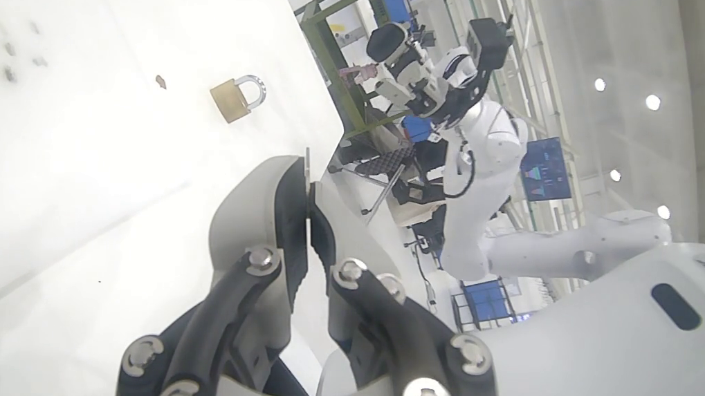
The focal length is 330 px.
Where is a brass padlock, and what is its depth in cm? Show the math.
Location: (232, 103)
Endpoints: (232, 79), (249, 112)
Size in the image = √((249 - 232)² + (112 - 79)²) = 37 px
Physical size ≈ 4.2 cm
Distance from the camera = focal length · physical size / size in the image = 330 · 4.2 / 37 = 37.5 cm
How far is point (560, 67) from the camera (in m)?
4.555
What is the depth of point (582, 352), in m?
0.360
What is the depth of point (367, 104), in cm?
196.4
